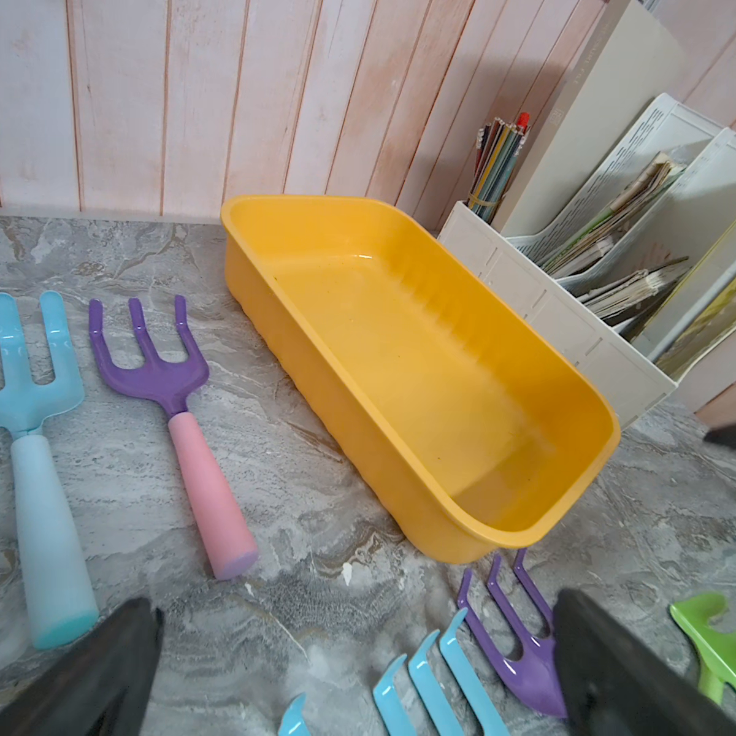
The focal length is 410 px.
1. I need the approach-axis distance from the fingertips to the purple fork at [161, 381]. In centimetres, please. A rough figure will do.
The purple fork at [161, 381]: 20 centimetres.
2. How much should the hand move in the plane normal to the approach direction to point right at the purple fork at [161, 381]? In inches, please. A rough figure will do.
You'd move 5 inches left and 2 inches down.
